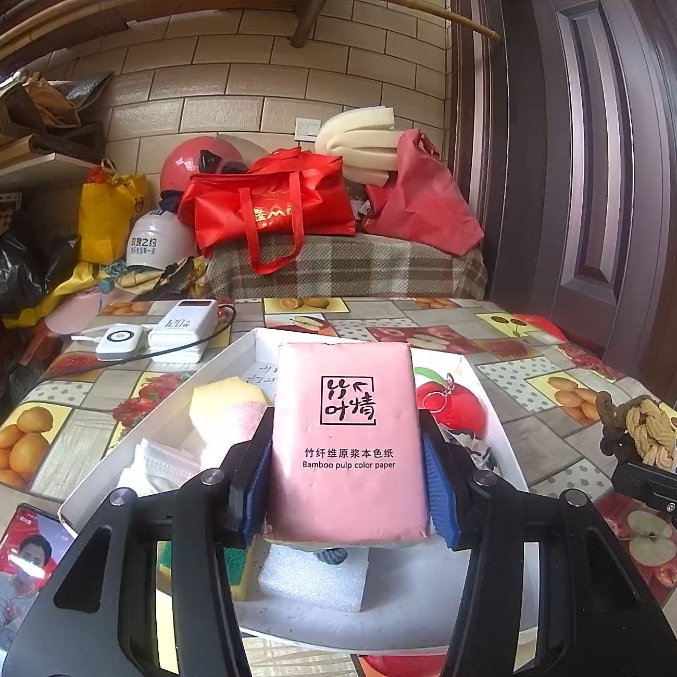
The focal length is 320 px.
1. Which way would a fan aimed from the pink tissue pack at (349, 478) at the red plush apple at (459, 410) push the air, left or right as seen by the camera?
Right.
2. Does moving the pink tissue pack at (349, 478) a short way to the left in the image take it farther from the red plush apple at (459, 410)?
Yes.
